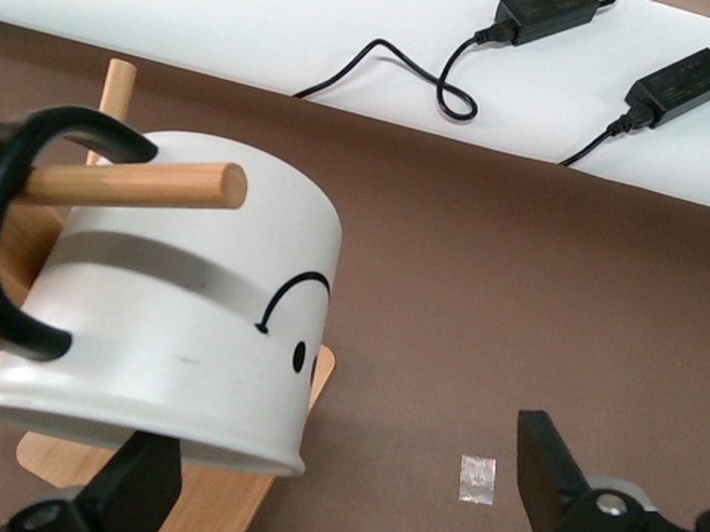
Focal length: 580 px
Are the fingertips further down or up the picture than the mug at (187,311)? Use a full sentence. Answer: The fingertips are further down in the picture.
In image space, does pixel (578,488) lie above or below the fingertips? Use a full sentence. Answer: In the camera image, pixel (578,488) is below the fingertips.
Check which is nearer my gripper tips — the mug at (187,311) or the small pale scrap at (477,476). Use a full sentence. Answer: In the comparison of the mug at (187,311) and the small pale scrap at (477,476), the gripper's nearest is the mug.
